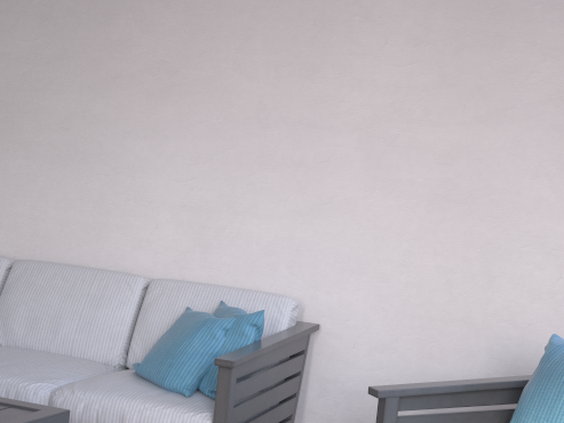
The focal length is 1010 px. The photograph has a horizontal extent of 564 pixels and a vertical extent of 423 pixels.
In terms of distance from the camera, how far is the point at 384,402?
10.3 ft

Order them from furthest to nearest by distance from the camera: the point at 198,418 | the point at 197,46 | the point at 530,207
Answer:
the point at 197,46 → the point at 530,207 → the point at 198,418

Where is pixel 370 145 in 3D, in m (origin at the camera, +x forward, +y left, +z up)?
(4.15, -0.36, 0.27)

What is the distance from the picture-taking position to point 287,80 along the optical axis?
429 cm

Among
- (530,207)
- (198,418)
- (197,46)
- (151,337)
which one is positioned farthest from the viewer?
(197,46)

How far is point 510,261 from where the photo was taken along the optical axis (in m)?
3.91

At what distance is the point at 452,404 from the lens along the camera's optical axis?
3278mm

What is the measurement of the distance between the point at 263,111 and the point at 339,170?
1.39ft

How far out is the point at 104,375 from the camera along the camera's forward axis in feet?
13.0

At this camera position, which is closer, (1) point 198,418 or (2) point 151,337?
(1) point 198,418

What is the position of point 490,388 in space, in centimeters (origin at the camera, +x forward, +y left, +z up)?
(329, -69, -58)

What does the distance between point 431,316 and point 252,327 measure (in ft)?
2.48

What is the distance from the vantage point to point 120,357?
424 cm

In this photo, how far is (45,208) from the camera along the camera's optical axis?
4.74 meters

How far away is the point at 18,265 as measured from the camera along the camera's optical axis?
455cm

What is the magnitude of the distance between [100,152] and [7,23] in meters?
0.77

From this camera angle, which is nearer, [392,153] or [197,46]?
[392,153]

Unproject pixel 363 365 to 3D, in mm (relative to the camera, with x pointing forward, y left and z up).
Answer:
(4142, -333, -632)

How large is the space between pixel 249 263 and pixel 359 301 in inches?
20.2

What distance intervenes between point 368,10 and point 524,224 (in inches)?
42.8

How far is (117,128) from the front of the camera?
15.1ft

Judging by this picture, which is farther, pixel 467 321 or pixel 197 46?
pixel 197 46

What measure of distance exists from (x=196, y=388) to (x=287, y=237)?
0.83 m
